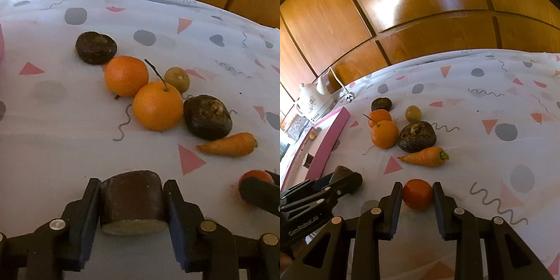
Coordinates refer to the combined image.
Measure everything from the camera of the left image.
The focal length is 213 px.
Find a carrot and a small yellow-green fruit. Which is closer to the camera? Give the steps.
Carrot: pixel (228, 145), depth ≈ 16.4 cm
Small yellow-green fruit: pixel (177, 78), depth ≈ 19.9 cm
Comparison: 16.4 < 19.9
Answer: carrot
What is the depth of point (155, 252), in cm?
11.0
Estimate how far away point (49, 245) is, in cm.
6.4
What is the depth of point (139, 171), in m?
0.106
